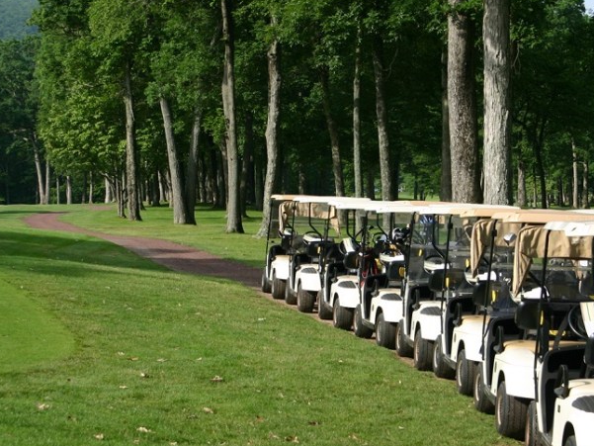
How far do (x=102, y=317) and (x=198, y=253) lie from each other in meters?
18.1

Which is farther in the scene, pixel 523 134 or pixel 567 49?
pixel 523 134

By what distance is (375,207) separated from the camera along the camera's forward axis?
54.8 ft

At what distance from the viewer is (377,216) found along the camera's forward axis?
17749 millimetres

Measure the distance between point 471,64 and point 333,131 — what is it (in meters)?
22.1

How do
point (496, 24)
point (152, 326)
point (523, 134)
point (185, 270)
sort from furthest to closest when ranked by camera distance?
point (523, 134), point (185, 270), point (496, 24), point (152, 326)

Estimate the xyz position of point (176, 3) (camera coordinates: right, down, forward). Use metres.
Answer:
(-3.79, -6.90, 39.34)

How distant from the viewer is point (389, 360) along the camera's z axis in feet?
46.9

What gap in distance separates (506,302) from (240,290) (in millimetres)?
11439

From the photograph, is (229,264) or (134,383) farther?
(229,264)

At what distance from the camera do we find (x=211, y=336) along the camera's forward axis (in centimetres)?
1509

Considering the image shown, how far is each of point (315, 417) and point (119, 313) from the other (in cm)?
616

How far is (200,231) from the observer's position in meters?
45.4

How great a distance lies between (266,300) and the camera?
21.3 meters

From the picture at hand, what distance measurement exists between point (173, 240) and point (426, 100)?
432 inches

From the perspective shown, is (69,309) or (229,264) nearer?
(69,309)

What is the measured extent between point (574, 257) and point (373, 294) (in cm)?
619

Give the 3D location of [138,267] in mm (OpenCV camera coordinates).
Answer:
(-3551, 1003, 27902)

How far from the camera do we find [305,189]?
2969 inches

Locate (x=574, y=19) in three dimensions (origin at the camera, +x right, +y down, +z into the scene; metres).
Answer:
(12.75, -9.35, 56.56)

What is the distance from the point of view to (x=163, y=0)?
37.7 m

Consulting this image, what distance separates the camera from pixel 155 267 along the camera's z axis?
2825 centimetres

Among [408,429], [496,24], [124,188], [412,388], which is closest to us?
[408,429]
